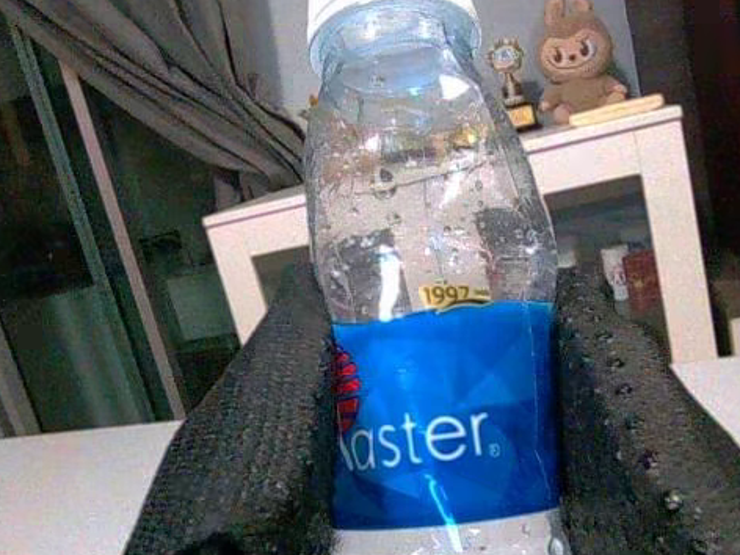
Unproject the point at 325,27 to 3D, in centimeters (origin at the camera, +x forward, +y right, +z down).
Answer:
(9.7, -0.7, -3.9)

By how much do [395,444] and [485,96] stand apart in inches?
2.13

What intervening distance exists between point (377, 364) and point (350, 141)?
33mm

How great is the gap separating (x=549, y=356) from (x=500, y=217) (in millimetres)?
20

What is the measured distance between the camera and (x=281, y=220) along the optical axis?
981mm

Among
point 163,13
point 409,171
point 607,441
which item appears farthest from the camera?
point 163,13

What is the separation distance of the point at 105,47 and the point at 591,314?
1.401 m

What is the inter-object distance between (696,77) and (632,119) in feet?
0.941

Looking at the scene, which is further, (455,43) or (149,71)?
(149,71)

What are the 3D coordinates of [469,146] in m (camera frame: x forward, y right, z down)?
(0.089, 0.014, -0.019)

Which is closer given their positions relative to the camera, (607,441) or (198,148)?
(607,441)

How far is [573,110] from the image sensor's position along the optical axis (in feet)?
3.529

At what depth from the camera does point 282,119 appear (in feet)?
4.184

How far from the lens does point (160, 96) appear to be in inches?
50.65

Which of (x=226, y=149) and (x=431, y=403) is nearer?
(x=431, y=403)

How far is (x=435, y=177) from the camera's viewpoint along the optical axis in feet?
0.283

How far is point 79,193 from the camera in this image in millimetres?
1556

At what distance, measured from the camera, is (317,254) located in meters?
0.091

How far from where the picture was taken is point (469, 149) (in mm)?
89

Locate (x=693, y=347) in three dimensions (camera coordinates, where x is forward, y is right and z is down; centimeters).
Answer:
(87.8, 45.7, 9.8)

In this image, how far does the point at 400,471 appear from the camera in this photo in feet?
0.253

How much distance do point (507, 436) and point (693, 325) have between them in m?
0.907

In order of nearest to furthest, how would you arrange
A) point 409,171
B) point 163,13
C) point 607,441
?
1. point 607,441
2. point 409,171
3. point 163,13
